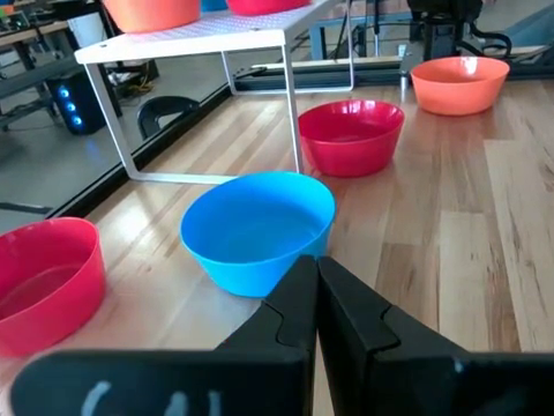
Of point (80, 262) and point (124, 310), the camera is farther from point (80, 262).
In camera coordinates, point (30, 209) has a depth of 2.18m.
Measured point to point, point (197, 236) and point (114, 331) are 0.09m apart.
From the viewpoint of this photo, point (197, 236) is 0.30m away.
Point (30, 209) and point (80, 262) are 2.24m apart.
